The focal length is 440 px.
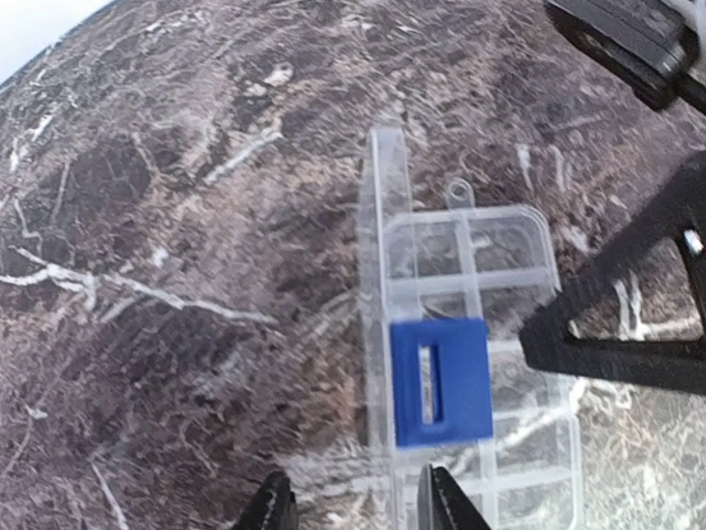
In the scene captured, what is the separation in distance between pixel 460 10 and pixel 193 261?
19.8 centimetres

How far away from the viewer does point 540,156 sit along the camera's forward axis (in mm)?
185

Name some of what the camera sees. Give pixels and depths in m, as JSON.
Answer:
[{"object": "upright lid", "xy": [379, 242], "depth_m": 0.169}]

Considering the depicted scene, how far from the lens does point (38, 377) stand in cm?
17.0

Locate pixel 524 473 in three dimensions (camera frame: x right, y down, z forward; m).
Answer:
(0.065, 0.079, 0.145)

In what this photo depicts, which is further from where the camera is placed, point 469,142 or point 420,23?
point 420,23

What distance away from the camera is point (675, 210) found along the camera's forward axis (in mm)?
89

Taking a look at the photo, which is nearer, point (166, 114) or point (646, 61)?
point (646, 61)

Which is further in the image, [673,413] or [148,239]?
[148,239]

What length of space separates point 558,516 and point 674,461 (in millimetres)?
58

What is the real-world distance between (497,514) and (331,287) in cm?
11.0

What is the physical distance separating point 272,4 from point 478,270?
0.196 metres

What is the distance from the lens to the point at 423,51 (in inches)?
8.21

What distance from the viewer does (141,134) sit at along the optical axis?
0.207m

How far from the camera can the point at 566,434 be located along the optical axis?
0.148 metres

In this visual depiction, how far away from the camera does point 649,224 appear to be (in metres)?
0.096

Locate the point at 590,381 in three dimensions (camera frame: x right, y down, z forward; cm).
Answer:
(9.5, 4.7, 15.3)

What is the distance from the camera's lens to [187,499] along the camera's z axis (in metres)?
0.150
